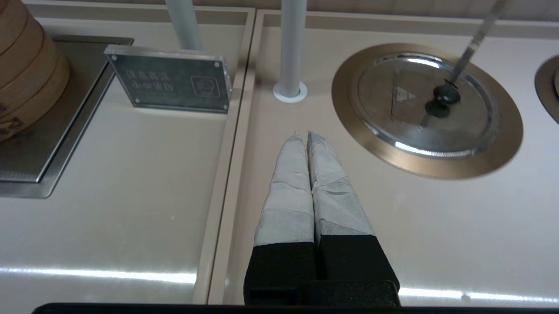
The lid at <392, 113> is how far from the camera?
=> Depth: 45.5 cm.
Given the spot at <75, 176> and the spot at <508, 281>, return the one closer to the camera.
=> That would be the spot at <508, 281>.
What's the camera's distance to the spot at <323, 53>?
=> The camera is 55.2 cm from the spot at <323, 53>.
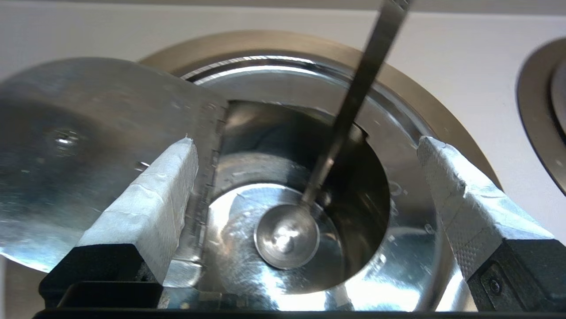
The spot at <26, 18> is how far from the camera?
=> Depth: 25.8 cm.
Given the spot at <501, 161> and the spot at <490, 56>, return the one closer to the camera.
=> That would be the spot at <501, 161>.
What's the camera's distance to the spot at <467, 118>?
=> The camera is 25.0 cm from the spot at <467, 118>.
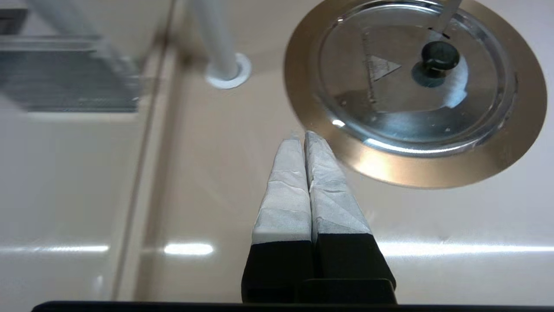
The spot at <269, 75> is how far from the camera?
=> Depth: 36.2 cm.
Given the spot at <221, 267> and the spot at <409, 86>, return the one closer to the camera.
=> That would be the spot at <221, 267>.
What's the camera's distance to the spot at <500, 77>?
=> The camera is 33.7 cm from the spot at <500, 77>.
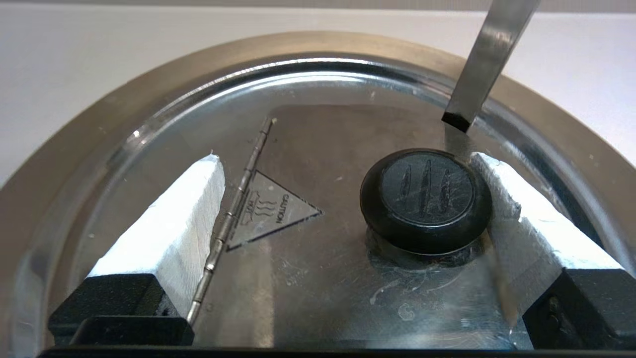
The countertop well at <74, 134> is how far from the camera?
=> Depth: 16.5 cm.
Given the spot at <238, 140> and the stainless lid at <318, 279>, return the one closer to the camera.
=> That would be the stainless lid at <318, 279>.
What's the camera's distance to the spot at <615, 57>?
=> The camera is 23.1 cm from the spot at <615, 57>.
